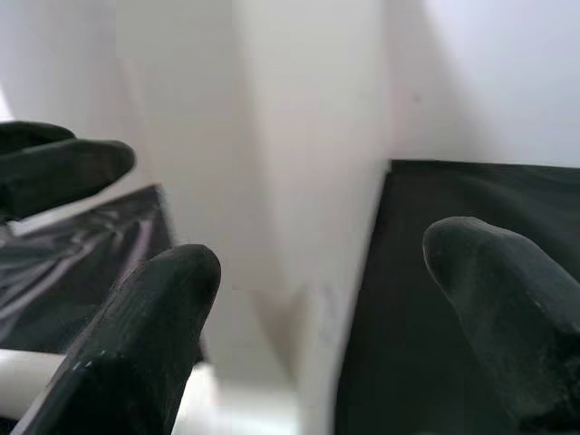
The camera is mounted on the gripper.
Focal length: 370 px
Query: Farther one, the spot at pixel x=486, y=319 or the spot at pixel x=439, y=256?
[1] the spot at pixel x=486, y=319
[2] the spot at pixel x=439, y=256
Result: 2
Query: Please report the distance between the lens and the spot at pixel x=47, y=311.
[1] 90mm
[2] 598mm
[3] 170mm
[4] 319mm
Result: 4
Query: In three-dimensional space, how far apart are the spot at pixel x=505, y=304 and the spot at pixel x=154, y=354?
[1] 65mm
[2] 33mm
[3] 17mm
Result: 1
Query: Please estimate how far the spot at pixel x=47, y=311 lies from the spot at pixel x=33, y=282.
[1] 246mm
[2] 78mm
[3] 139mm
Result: 2
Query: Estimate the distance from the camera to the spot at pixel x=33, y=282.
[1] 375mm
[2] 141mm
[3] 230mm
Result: 1
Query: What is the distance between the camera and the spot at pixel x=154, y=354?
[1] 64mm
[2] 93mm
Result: 1
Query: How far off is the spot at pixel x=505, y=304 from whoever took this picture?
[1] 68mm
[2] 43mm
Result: 1
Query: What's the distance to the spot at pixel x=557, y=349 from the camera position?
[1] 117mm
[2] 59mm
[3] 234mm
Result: 2
